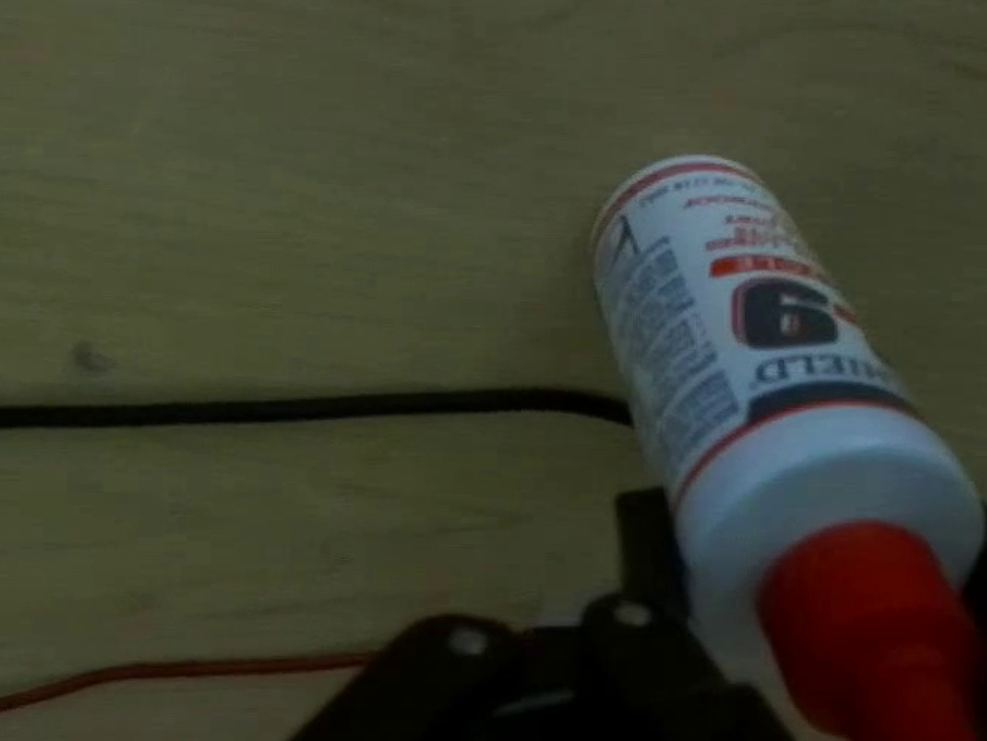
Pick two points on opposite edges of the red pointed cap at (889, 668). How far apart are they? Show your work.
True span ≈ 2.4 cm
Endpoints: (796, 706), (976, 633)
Span in pixels = √((976 − 796)² + (706 − 633)²) = 194 px
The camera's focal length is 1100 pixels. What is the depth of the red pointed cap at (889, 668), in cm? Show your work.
Depth = focal length × true span ÷ span in pixels = 1100 × 2.4 ÷ 194 = 13.6 cm
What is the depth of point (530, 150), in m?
0.212
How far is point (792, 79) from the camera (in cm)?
21.3
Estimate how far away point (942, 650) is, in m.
0.135
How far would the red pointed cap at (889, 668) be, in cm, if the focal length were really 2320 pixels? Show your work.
Depth = focal length × true span ÷ span in pixels = 2320 × 2.4 ÷ 194 = 28.7 cm
